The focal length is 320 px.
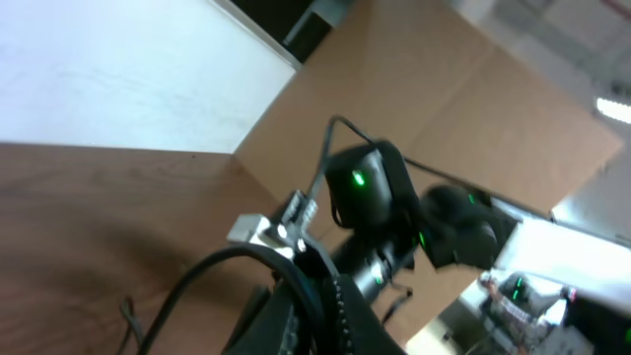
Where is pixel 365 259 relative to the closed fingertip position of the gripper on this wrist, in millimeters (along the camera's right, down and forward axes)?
(41, 35, 174)

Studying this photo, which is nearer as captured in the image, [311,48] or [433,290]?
[433,290]

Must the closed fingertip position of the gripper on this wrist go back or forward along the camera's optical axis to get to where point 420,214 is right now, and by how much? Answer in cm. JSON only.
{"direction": "forward", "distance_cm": 18.3}

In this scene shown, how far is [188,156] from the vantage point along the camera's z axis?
88.0 cm

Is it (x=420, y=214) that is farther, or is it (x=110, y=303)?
(x=110, y=303)

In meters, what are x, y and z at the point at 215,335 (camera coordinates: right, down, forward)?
(-0.154, 0.236, 0.477)

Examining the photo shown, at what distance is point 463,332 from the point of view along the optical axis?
7.812 feet

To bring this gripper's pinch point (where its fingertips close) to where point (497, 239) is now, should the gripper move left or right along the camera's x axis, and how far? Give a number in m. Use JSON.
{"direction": "right", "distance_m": 0.149}

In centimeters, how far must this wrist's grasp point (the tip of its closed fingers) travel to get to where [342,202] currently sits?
18.2

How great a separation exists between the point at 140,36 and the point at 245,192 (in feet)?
1.64

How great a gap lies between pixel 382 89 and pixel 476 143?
1.012 feet

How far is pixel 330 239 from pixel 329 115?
1.270 ft

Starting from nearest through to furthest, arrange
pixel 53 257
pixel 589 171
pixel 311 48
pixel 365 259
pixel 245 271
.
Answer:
pixel 365 259
pixel 53 257
pixel 245 271
pixel 589 171
pixel 311 48

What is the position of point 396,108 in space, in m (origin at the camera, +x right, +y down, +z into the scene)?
(0.232, -0.203, 0.943)

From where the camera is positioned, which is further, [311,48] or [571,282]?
[311,48]

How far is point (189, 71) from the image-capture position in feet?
2.28

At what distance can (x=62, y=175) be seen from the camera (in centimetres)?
52.5

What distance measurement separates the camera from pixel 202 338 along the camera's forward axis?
18.08 inches

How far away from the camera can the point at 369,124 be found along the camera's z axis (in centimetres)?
96.8

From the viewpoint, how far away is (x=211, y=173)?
2.950 feet

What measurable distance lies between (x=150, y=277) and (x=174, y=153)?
1.446 feet

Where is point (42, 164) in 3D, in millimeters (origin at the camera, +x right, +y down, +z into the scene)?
(-449, -22, 516)

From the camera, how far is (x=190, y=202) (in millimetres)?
715

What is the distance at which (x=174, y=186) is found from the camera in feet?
2.36

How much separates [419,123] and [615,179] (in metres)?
2.41

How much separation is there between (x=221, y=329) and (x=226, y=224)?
0.947ft

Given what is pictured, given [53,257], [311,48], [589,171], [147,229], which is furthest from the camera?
[311,48]
